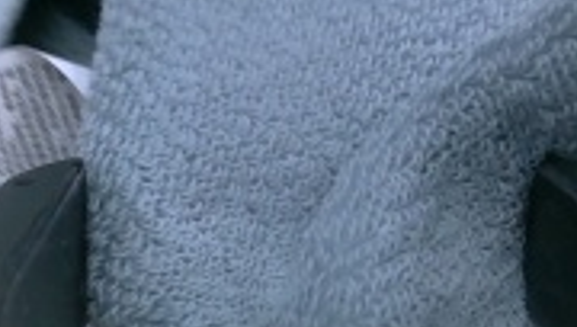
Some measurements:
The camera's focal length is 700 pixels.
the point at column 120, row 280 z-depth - 9 centimeters
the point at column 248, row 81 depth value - 10 centimeters
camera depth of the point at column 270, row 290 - 9 centimeters
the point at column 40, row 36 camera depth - 16 centimeters
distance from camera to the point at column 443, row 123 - 9 centimeters
